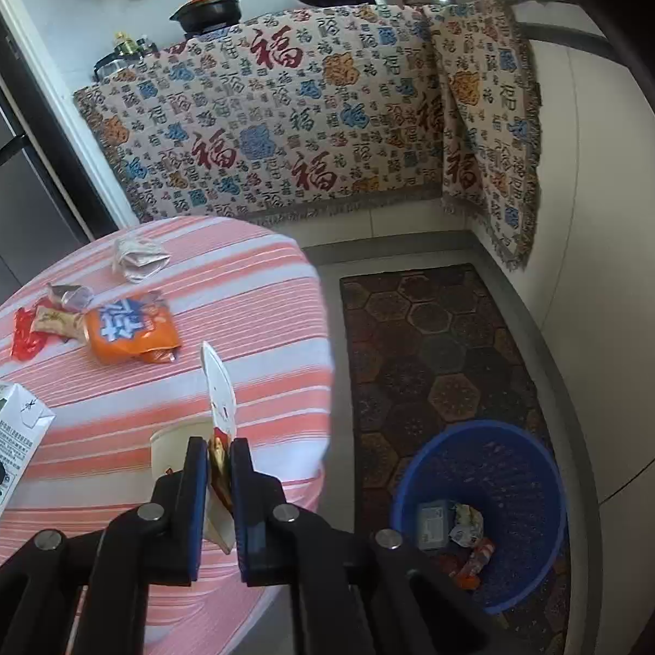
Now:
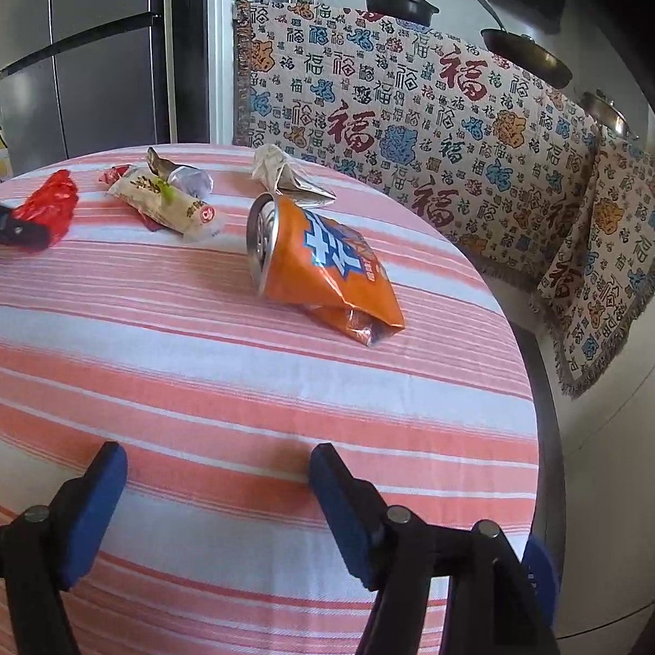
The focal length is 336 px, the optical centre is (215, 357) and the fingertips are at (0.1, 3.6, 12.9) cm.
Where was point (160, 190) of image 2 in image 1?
[57, 317]
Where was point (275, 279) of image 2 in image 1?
[102, 358]
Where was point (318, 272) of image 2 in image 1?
[113, 346]
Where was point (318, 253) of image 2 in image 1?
[110, 336]
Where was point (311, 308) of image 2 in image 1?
[136, 358]
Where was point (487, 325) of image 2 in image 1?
[280, 296]
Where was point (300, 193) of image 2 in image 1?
[144, 267]
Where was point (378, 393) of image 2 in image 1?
[177, 388]
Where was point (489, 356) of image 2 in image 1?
[273, 322]
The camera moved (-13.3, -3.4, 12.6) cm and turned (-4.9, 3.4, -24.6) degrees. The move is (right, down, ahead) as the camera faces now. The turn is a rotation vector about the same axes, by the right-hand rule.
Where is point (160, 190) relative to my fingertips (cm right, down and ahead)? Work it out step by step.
In image 1: (57, 317)
Lens distortion: too large to triangulate
Estimated depth ≈ 23.3 cm
Right of the camera ≈ -4.2 cm
Down from the camera ≈ -12.9 cm
From the fingertips = (right, down, depth) - fingertips = (-4.2, -12.9, 23.3) - (0.1, 3.6, 12.9) = (-4.3, -16.5, 10.4) cm
If I closed now, would that point be between the fingertips? no
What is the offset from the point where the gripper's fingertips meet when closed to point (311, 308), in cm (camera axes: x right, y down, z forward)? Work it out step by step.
In image 1: (136, 358)
Lens distortion: small
With the camera's turn undone = (136, 358) rotated by (4.9, -3.4, 24.6) degrees = (128, 292)
Disparity in x = 128 - 311 = -183 px
Pixels from centre = 128 - 215 = -87 px
Depth = (focal length * move right - pixels from centre * move ahead) / disparity = (336 * (-13.3) - (-87) * 12.6) / (-183) = (-4468.8 - (-1096.2)) / (-183) = -3372.6 / (-183) = 18.4 cm
Right of the camera ≈ 5.5 cm
Down from the camera ≈ -2.8 cm
From the fingertips = (right, down, depth) - fingertips = (5.5, -2.8, 18.4) - (0.1, 3.6, 12.9) = (5.4, -6.4, 5.5) cm
If I closed now, would that point be between the fingertips? no
